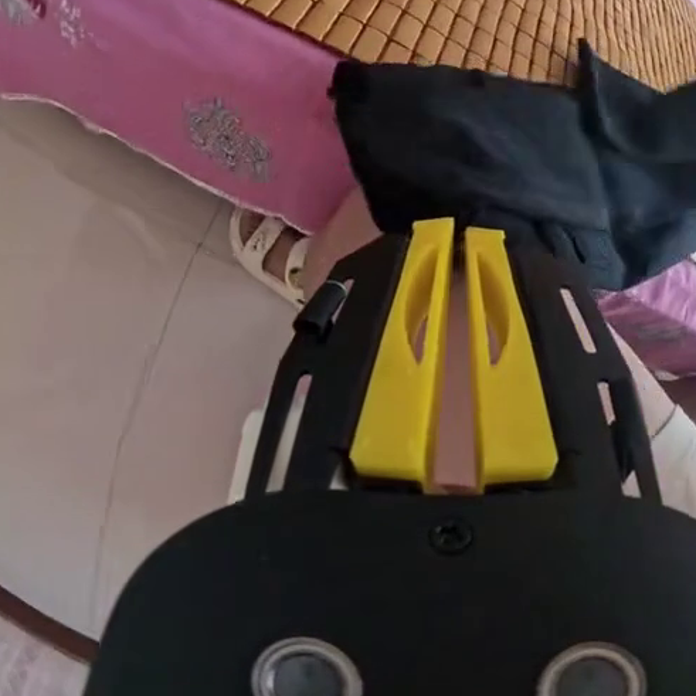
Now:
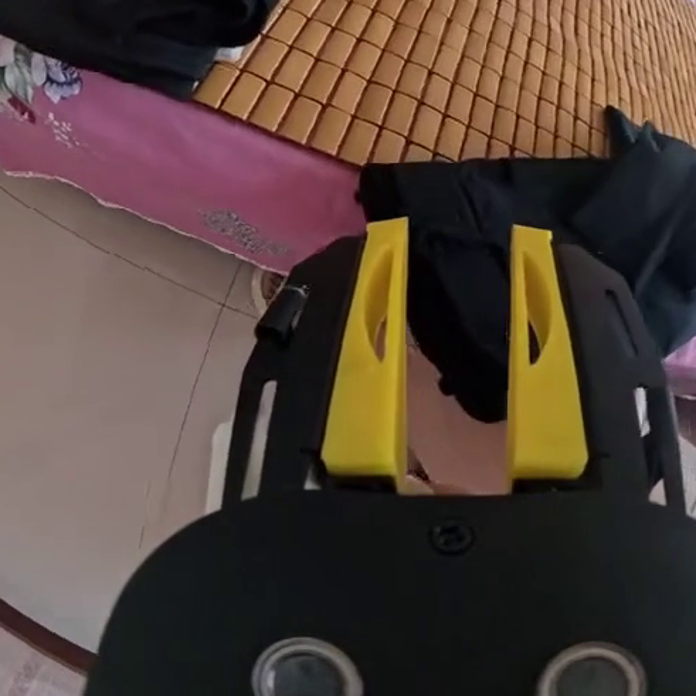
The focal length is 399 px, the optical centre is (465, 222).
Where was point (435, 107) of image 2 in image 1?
[418, 17]
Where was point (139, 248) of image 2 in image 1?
[122, 185]
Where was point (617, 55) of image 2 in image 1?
[597, 12]
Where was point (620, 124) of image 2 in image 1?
[590, 58]
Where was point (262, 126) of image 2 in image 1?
[258, 11]
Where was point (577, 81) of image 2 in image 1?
[556, 23]
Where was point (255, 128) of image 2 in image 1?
[251, 12]
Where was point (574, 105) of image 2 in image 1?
[552, 41]
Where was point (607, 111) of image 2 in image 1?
[584, 52]
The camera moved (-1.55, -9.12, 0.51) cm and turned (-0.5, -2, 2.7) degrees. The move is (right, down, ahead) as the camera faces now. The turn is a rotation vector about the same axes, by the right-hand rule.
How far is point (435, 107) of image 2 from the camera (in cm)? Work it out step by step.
Match in image 1: (418, 17)
Lens distortion: too large to triangulate
Depth by eye ≈ 33.8 cm
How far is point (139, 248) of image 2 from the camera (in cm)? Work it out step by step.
Match in image 1: (122, 185)
Lens distortion: too large to triangulate
Depth by eye ≈ 59.1 cm
